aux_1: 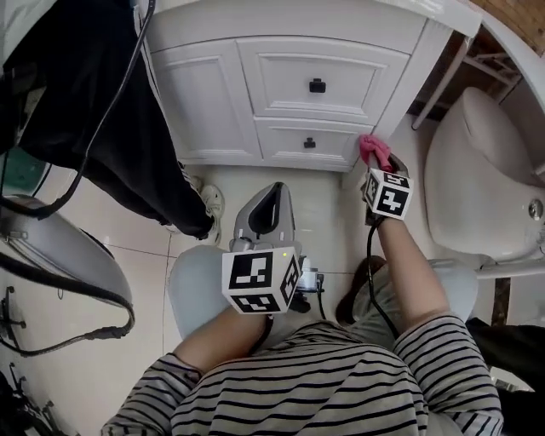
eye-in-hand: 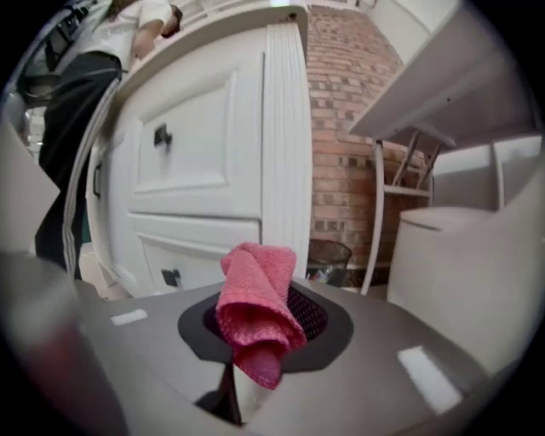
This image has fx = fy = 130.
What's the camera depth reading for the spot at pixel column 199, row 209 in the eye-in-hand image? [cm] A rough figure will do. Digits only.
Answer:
16
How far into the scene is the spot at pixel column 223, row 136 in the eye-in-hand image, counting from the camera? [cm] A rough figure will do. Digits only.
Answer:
14
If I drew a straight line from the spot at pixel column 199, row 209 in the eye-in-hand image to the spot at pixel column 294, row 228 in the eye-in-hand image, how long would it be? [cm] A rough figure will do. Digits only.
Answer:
12
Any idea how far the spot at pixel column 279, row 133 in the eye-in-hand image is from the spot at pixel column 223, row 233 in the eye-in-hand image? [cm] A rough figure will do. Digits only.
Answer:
13
